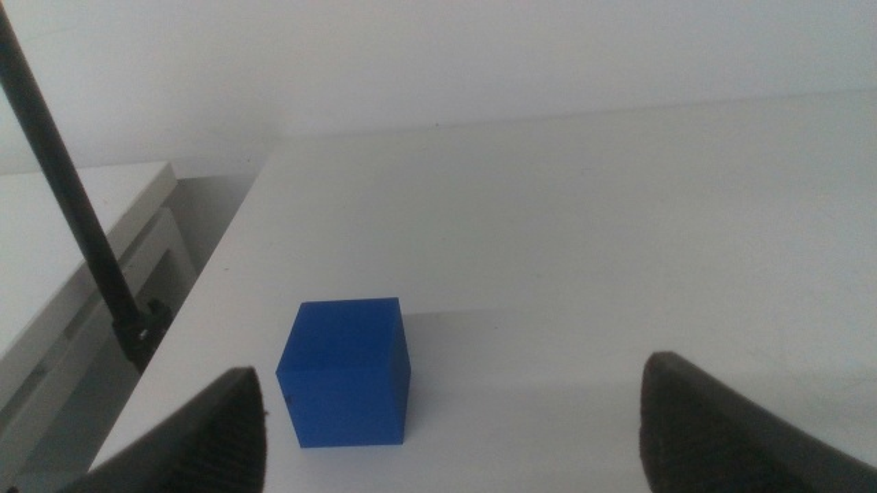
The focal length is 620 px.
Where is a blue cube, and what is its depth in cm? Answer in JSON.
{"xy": [346, 367], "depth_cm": 25.1}
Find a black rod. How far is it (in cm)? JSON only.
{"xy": [17, 76], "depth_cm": 36.0}
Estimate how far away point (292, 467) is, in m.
0.279
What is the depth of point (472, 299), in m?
0.370
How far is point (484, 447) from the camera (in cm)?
27.8
